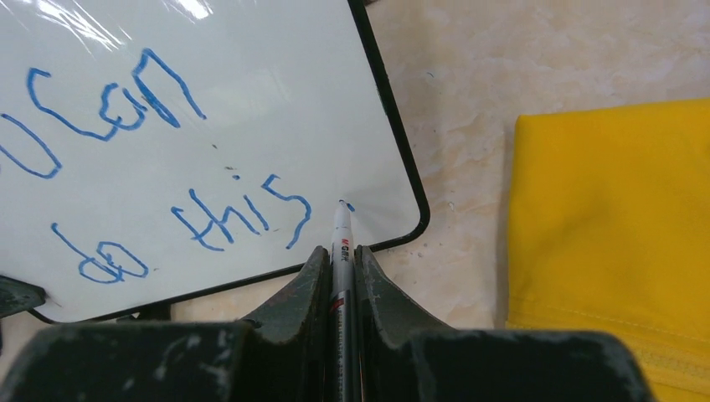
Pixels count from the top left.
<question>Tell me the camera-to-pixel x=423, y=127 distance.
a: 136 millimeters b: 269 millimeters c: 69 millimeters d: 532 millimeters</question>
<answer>b</answer>
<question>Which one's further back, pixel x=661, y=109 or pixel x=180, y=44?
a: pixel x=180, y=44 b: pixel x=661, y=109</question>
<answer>b</answer>
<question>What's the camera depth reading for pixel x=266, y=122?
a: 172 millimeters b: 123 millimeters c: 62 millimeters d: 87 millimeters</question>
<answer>a</answer>
